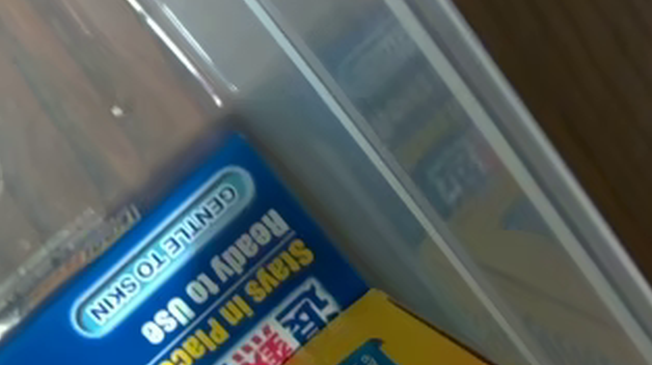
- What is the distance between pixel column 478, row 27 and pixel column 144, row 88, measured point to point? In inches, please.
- It's about 3.4 inches.
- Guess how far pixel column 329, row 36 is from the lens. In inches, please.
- I'd say 6.5 inches.
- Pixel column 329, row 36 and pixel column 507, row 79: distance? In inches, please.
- My estimate is 1.9 inches.
